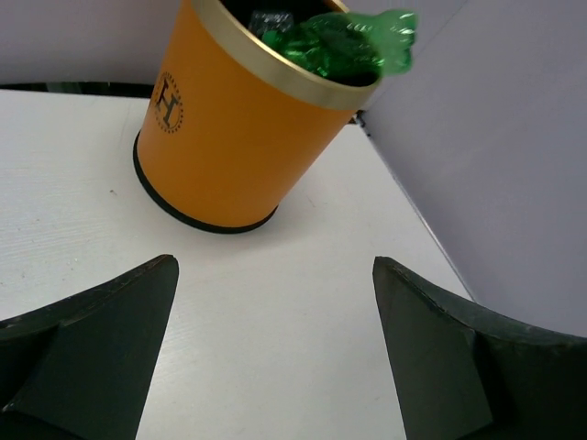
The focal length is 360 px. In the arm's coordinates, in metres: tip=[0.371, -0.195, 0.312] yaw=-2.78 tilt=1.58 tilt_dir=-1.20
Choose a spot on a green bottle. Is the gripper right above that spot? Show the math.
Green bottle: pixel (339, 46)
Spot straight below the gripper: (133, 407)
Offset right in the picture ≈ 0.067 m
Offset up in the picture ≈ 0.284 m
Picture right, in the arm's axes = (cos(yaw), sin(yaw)) = (cos(-2.78), sin(-2.78)) = (-0.935, -0.354)
Picture up, in the arm's axes = (-sin(yaw), cos(yaw)) = (0.354, -0.935)
Move = offset right * picture right + offset up * picture up = 0.067 * (-0.935, -0.354) + 0.284 * (0.354, -0.935) = (0.038, -0.289) m
Goal = tip + move = (0.371, -0.195) + (0.038, -0.289) = (0.409, -0.484) m
Distance to move = sqrt(0.038^2 + (-0.289)^2) = 0.291 m
Lined up (within 0.02 m)? 0.291 >= 0.02, so no
